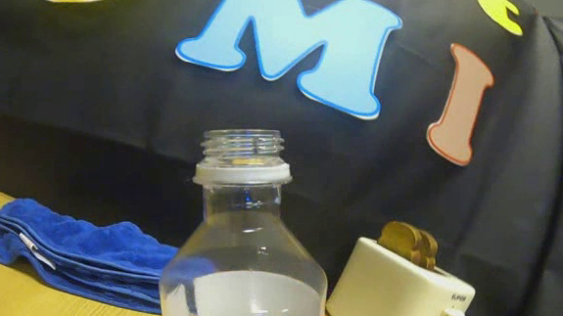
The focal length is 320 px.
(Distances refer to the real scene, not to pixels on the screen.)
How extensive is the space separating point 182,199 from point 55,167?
0.848 ft

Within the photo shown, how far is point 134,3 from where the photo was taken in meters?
0.509

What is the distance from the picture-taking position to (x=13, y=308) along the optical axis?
184 millimetres

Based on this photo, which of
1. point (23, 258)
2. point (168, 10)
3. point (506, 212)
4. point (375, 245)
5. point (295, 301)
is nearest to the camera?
point (295, 301)

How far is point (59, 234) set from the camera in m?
0.333

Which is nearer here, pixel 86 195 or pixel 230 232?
pixel 230 232

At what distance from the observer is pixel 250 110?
20.77 inches

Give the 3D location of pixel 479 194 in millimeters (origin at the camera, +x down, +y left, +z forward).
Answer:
(59, -438, 594)

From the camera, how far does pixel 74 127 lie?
48.0cm

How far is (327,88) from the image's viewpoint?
1.810 feet

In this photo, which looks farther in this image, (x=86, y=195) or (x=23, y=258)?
(x=86, y=195)

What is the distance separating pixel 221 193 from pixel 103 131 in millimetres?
499

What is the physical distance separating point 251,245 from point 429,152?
1.895 ft

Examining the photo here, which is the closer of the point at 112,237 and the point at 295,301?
the point at 295,301

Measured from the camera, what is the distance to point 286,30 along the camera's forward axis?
21.64 inches

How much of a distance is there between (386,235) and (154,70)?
1.631 feet

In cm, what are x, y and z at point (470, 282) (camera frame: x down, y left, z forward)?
(28.5, -44.8, 57.6)

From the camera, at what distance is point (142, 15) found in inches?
20.09

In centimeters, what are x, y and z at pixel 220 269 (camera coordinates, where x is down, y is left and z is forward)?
(3.5, 1.7, 8.2)

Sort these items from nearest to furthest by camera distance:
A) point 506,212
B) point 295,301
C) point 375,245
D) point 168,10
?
point 295,301 → point 375,245 → point 168,10 → point 506,212

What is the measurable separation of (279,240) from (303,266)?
0.012 meters

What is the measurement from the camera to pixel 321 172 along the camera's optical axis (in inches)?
21.27

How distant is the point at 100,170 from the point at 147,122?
127mm
